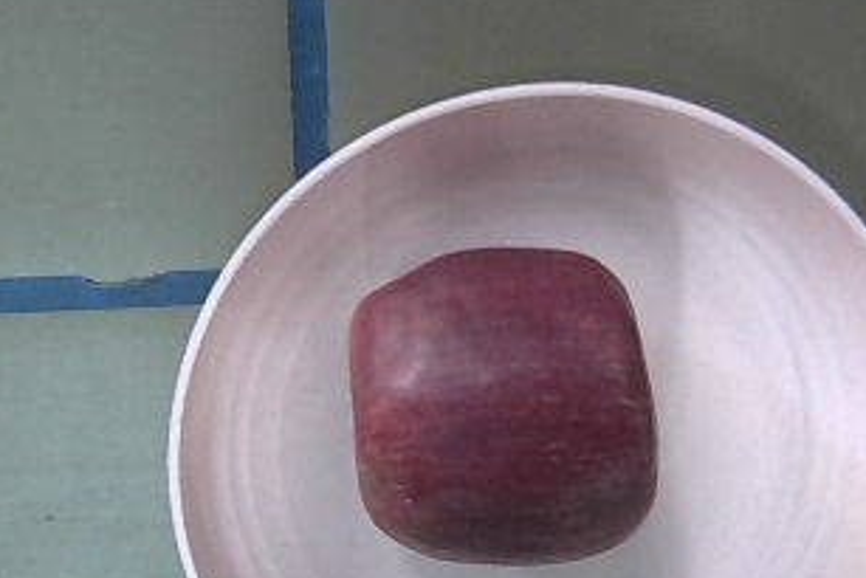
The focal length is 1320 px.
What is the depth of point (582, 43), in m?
0.344
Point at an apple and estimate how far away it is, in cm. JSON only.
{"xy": [495, 359], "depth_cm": 28.1}
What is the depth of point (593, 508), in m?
0.287
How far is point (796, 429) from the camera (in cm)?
35.5
